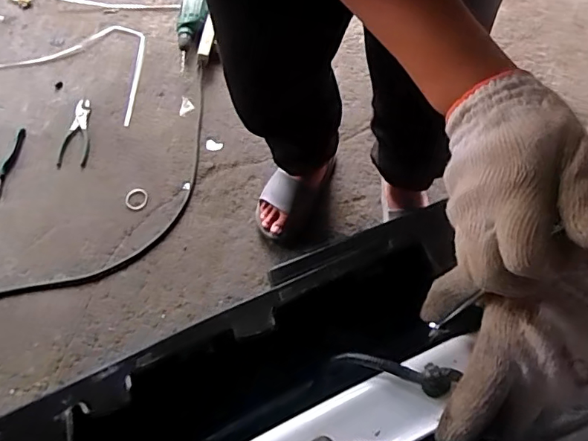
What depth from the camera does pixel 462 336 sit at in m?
0.380

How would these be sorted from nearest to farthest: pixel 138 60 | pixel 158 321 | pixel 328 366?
pixel 328 366 < pixel 158 321 < pixel 138 60

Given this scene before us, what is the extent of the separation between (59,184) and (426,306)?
108.4 centimetres

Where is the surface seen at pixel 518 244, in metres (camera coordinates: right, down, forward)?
(0.125, 0.011, 0.277)

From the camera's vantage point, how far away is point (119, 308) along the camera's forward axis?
3.683 ft

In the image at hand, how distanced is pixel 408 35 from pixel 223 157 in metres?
0.929

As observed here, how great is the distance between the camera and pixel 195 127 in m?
1.239

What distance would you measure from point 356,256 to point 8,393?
99.0cm

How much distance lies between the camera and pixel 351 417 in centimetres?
36.7

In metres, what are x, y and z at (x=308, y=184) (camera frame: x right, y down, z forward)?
(0.034, -0.089, 1.109)

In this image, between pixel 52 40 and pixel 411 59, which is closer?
pixel 411 59

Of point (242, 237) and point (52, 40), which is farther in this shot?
point (52, 40)

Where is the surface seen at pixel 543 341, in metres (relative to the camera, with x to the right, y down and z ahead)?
(0.157, 0.073, 0.323)

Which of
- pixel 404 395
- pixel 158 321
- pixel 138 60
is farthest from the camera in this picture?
pixel 138 60

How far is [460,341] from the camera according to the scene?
0.378m

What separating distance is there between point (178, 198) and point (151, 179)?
0.277ft

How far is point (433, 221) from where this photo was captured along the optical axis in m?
0.393

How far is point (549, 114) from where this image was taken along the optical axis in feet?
0.937

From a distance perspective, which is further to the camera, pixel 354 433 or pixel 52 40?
pixel 52 40

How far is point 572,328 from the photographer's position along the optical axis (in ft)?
1.054

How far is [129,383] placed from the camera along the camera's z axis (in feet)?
1.170

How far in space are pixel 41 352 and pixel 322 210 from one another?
2.217ft

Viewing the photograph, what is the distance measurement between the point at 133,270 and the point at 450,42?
3.221ft
